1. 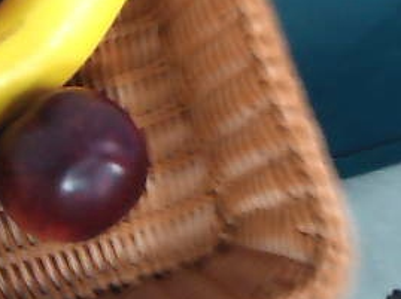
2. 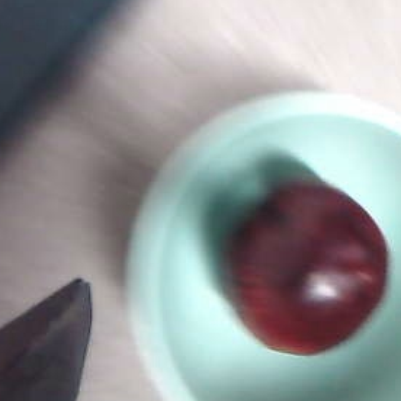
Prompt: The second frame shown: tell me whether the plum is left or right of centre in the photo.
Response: right

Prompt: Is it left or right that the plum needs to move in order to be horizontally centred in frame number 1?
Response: right

